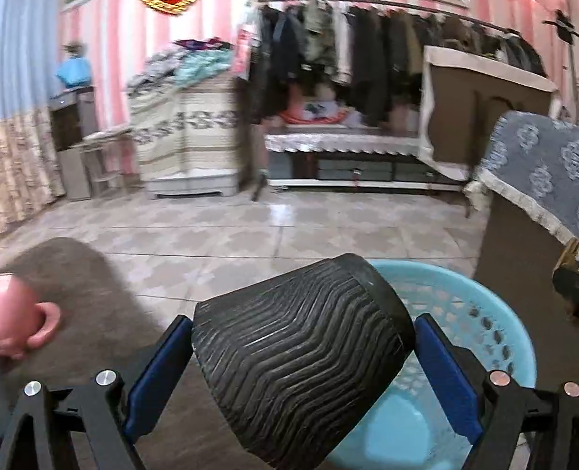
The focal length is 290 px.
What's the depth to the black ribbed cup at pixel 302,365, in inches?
3.4in
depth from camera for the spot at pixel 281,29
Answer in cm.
139.8cm
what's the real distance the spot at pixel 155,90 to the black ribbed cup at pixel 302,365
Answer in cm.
200.7cm
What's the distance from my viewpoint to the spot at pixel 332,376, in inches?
3.4in
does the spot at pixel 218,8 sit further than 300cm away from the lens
no
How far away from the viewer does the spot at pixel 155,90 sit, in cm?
159.9cm
